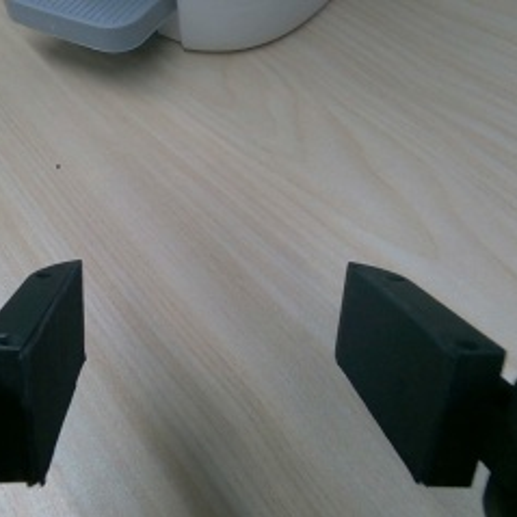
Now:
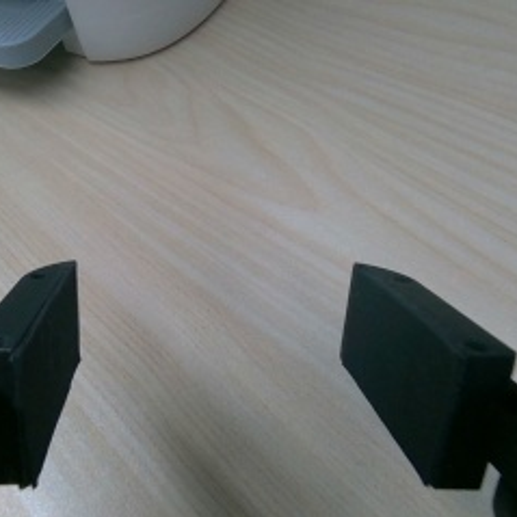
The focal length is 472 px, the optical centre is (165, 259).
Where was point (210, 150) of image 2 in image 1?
[318, 171]
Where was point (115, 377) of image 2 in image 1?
[210, 423]
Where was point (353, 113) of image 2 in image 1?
[480, 148]
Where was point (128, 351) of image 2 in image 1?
[225, 395]
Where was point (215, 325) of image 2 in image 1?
[321, 378]
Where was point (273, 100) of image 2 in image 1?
[389, 121]
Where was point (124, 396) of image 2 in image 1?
[220, 446]
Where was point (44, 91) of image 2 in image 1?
[133, 78]
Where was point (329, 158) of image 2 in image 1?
[452, 198]
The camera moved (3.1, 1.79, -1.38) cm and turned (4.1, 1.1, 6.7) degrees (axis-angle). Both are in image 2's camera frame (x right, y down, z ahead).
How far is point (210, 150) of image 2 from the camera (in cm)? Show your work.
Same point in image 1: (318, 171)
Lens distortion: small
Without the rotation = (318, 171) rotated by (-4.1, -1.1, -6.7) degrees = (297, 190)
Parallax in x = 297 - 210 = 87 px
Pixels from centre = 297 - 165 = 132 px
Depth = (focal length * move right - pixels from centre * move ahead) / parallax = (472 * 3.1 - 132 * (-1.38)) / 87 = (1463.2 - (-182.16)) / 87 = 1645.36 / 87 = 18.9 cm
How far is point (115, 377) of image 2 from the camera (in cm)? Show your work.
Same point in image 1: (210, 423)
Lens distortion: small
Without the rotation = (210, 423) rotated by (-4.1, -1.1, -6.7) degrees = (223, 455)
Parallax in x = 223 - 115 = 108 px
Pixels from centre = 223 - 165 = 58 px
Depth = (focal length * move right - pixels from centre * move ahead) / parallax = (472 * 3.1 - 58 * (-1.38)) / 108 = (1463.2 - (-80.04)) / 108 = 1543.24 / 108 = 14.3 cm
